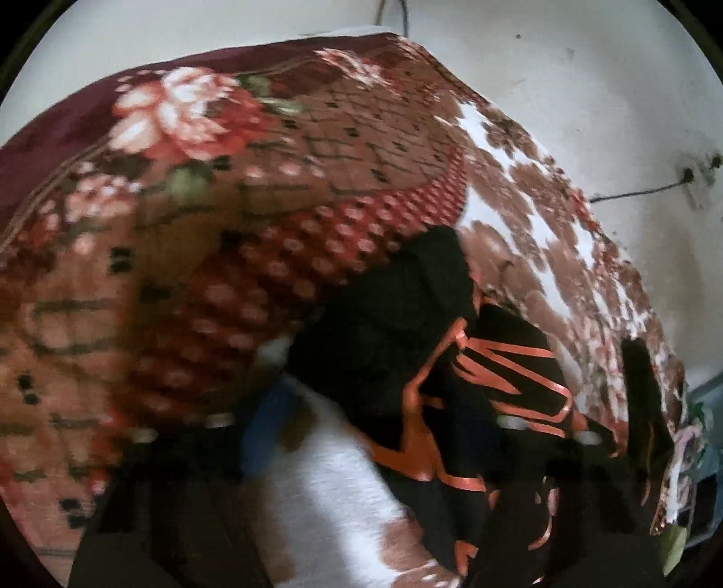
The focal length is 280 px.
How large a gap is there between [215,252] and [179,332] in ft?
0.124

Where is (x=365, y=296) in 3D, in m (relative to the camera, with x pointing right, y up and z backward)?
(0.000, 0.001, -0.101)

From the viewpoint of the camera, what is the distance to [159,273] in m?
0.086

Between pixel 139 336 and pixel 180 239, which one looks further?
pixel 180 239

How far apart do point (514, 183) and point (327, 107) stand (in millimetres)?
325

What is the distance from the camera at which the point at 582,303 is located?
30.9cm

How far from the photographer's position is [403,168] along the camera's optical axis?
21.4cm

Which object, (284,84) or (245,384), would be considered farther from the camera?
(284,84)

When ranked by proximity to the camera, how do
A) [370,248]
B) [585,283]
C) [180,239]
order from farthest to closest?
[585,283] → [370,248] → [180,239]

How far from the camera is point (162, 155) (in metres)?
0.102

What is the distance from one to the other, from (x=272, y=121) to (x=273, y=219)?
0.318ft

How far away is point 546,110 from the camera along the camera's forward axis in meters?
0.468

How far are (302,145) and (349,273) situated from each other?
0.333 ft

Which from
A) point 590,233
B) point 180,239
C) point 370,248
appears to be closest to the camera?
point 180,239

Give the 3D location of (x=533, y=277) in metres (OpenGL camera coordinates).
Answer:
(0.171, 0.022, -0.249)

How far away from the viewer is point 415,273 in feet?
0.357

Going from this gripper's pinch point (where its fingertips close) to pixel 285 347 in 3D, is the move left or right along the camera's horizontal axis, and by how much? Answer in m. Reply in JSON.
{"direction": "left", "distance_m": 0.031}

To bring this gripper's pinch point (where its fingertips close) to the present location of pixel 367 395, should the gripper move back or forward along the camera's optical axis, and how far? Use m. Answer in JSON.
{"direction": "back", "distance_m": 0.041}

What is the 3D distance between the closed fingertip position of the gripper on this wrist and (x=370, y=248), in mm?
65

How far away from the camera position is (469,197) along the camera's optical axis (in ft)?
0.835

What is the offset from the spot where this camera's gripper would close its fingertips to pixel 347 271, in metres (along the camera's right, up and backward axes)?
(-0.009, 0.048, -0.004)

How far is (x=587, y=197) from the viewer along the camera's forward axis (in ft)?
1.810

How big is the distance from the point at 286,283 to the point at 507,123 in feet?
2.201

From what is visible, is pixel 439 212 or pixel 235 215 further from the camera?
pixel 439 212

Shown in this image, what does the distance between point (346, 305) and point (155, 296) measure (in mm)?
74

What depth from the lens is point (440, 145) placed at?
0.937 feet

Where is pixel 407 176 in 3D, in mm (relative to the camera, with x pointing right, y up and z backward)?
(33, 100, -210)
